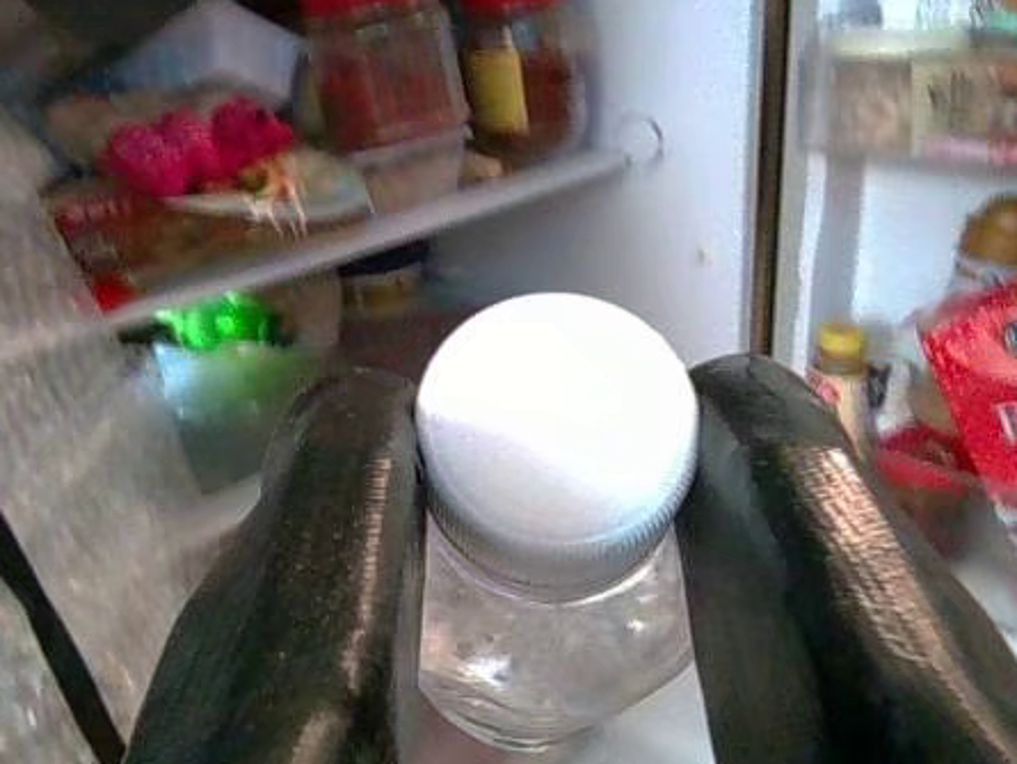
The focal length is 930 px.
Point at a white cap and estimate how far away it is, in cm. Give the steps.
Position in the image: (554, 410)
Opposite edges: (556, 293), (556, 595)
Apparent size = 595 - 293 = 302 px
Physical size: about 3.0 cm
Distance from the camera = focal length * physical size / apparent size = 930 * 3.0 / 302 = 9.2 cm
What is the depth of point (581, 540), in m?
0.085
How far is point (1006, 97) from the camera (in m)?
0.461
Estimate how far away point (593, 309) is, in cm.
9.5
